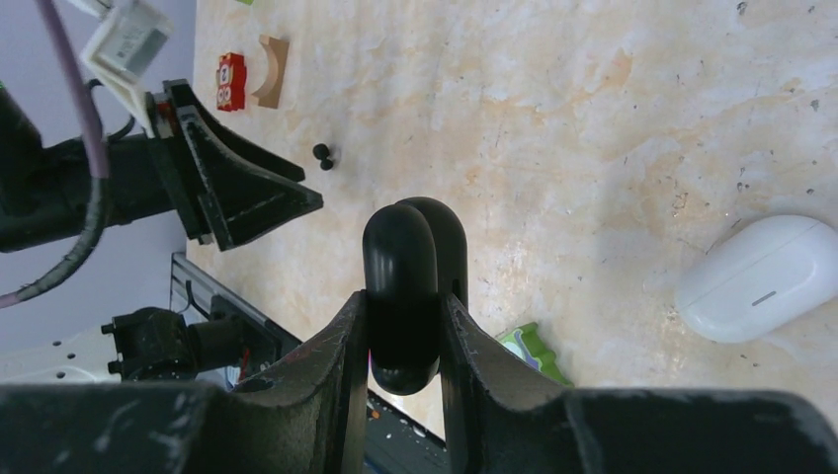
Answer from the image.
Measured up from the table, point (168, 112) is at 16 centimetres.
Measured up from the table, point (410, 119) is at 0 centimetres.
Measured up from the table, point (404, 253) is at 16 centimetres.
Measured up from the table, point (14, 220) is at 24 centimetres.
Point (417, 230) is 16 centimetres above the table.
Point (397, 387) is 16 centimetres above the table.
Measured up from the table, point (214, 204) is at 14 centimetres.
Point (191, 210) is 15 centimetres above the table.
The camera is 25 centimetres above the table.
